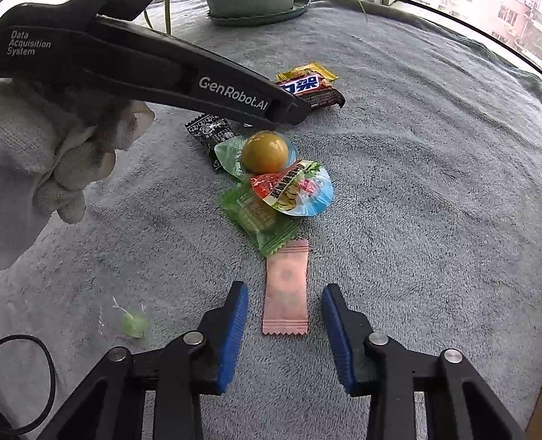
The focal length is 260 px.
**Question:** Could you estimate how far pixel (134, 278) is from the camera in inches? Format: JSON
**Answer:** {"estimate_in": 5.5}

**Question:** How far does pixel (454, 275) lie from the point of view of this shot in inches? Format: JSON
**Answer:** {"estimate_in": 4.6}

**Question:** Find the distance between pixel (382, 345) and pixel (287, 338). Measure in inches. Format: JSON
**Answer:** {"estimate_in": 2.2}

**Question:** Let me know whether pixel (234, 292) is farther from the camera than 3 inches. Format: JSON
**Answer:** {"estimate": true}

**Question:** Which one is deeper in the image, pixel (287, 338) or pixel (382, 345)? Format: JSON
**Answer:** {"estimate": "pixel (287, 338)"}

